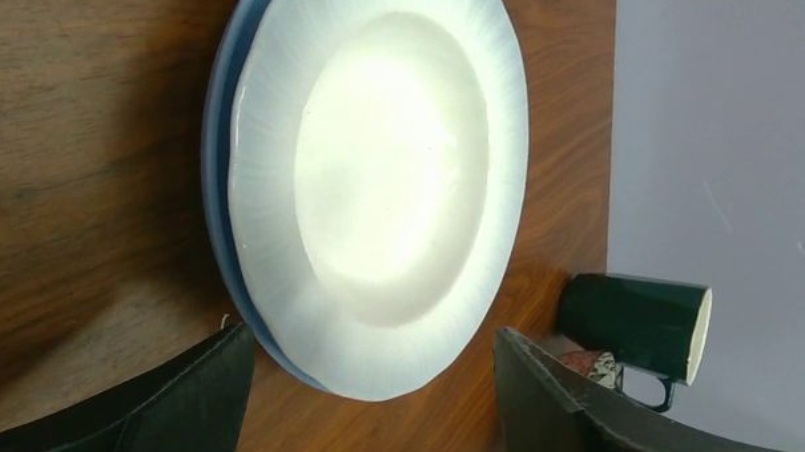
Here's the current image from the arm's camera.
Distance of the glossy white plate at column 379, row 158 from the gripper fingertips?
About 0.097 metres.
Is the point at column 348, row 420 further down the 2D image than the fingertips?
Yes.
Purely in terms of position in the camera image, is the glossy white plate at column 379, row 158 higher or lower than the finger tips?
Higher.
